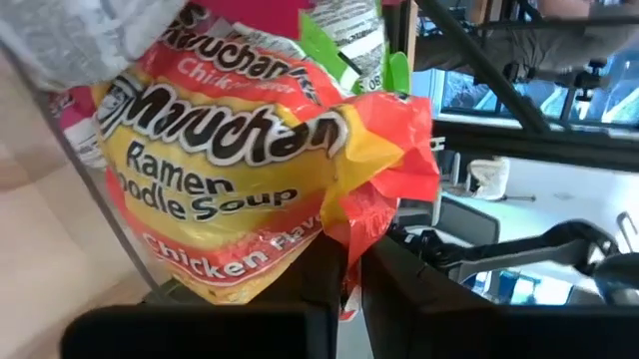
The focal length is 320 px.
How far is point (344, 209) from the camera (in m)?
0.085
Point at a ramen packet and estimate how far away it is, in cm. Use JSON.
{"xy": [250, 171], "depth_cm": 9.0}
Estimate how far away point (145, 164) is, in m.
0.098
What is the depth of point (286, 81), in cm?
9.8
